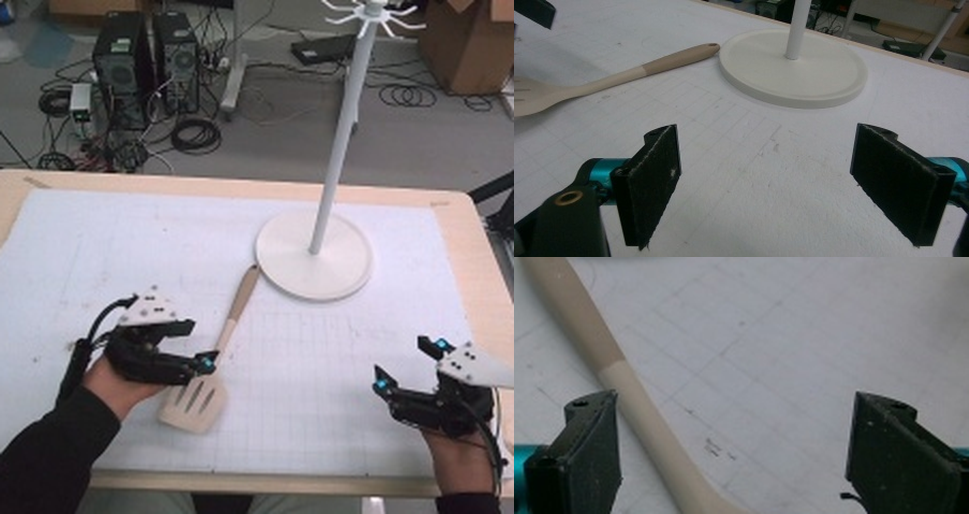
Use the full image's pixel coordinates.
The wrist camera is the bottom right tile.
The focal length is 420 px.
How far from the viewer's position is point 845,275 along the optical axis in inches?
11.49

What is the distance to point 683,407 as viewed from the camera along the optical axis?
0.648ft

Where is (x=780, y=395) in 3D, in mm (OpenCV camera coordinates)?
(19, 6, 215)

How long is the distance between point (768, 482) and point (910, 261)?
8.56 inches

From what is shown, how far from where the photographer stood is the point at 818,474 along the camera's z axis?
7.52 inches

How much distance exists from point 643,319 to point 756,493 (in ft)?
0.374

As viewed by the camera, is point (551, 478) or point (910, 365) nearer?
point (551, 478)

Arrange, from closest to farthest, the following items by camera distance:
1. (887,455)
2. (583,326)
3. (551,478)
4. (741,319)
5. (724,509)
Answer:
1. (551,478)
2. (887,455)
3. (724,509)
4. (583,326)
5. (741,319)

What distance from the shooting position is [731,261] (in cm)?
27.6

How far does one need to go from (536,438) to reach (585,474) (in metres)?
0.113

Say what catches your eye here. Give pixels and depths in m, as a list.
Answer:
- spatula [666, 449]: 0.177 m

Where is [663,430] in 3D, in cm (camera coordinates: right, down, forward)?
(-3.5, 2.0, 18.1)

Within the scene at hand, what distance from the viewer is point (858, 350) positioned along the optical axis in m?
0.248

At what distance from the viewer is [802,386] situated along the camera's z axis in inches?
8.72

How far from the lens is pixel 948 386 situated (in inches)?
9.62

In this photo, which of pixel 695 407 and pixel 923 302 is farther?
pixel 923 302

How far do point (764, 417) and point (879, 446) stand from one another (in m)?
0.109

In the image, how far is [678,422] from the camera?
19.2 cm
